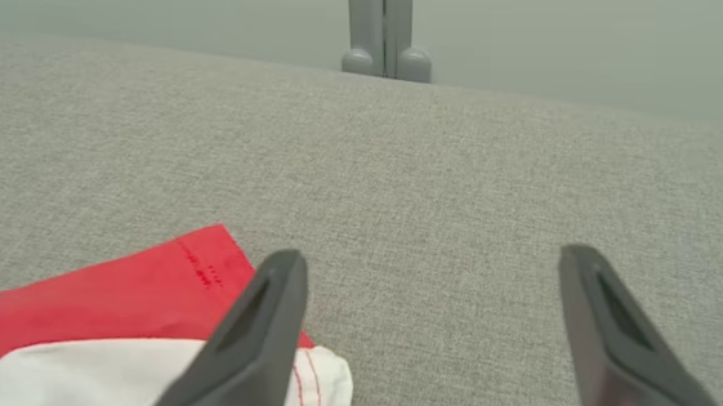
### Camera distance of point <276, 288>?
3.8 in

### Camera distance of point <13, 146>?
13.5 in

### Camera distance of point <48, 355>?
6.8 in

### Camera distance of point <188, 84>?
16.1 in

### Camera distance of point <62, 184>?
12.4 in

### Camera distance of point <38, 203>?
12.0 in

